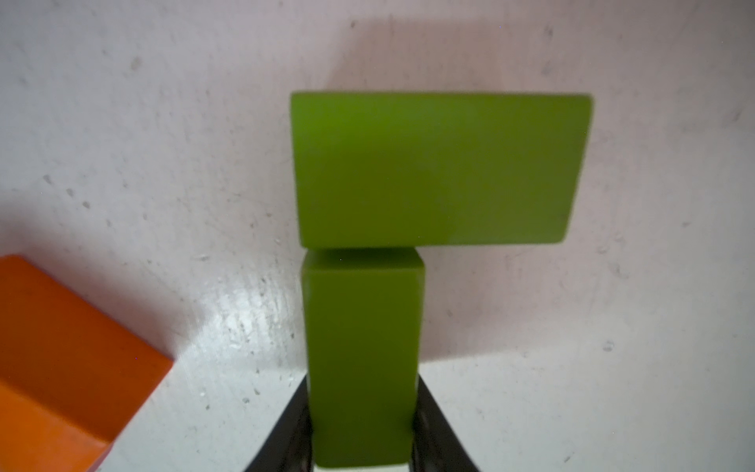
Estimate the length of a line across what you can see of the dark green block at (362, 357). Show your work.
Actual span: about 2.9 cm
Edge pixels: (307, 359), (418, 356)
Apparent span = sqrt((418 - 307)^2 + (359 - 356)^2) = 111 px
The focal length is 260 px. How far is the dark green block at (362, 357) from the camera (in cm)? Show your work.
Distance = focal length * actual span / apparent span = 260 * 2.9 / 111 = 6.8 cm
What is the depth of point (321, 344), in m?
0.07
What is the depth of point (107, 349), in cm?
8.5
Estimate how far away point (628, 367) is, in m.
0.11
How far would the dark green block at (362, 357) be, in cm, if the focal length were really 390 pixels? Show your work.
Distance = focal length * actual span / apparent span = 390 * 2.9 / 111 = 10.2 cm
